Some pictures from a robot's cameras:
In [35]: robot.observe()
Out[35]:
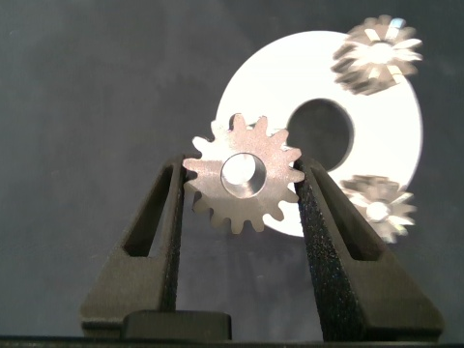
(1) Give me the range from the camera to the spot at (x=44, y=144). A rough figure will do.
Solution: 0.20 metres
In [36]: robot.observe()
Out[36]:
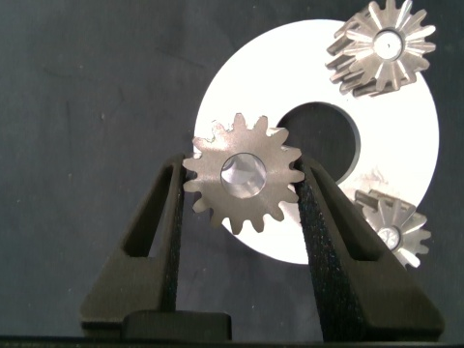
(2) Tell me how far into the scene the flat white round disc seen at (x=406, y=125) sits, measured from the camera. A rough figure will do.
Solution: 0.18 metres
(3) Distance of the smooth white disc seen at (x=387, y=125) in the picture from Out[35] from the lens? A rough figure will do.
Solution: 0.22 metres
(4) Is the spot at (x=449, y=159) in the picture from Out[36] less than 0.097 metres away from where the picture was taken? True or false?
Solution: false
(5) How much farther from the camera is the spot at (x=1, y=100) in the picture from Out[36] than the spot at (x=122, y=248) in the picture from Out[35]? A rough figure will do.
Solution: 0.10 metres
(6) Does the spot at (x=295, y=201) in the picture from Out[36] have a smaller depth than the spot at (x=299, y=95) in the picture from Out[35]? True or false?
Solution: true
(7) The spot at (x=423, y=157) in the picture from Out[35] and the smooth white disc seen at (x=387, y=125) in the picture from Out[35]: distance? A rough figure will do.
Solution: 0.04 metres
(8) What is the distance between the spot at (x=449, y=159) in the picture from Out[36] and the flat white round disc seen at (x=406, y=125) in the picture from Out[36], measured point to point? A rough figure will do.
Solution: 0.04 metres
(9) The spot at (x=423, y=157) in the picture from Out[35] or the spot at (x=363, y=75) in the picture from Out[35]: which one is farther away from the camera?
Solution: the spot at (x=423, y=157) in the picture from Out[35]
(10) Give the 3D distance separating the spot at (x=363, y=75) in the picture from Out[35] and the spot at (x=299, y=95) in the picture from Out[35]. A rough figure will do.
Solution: 0.04 metres
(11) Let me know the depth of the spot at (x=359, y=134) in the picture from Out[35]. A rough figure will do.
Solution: 0.22 metres
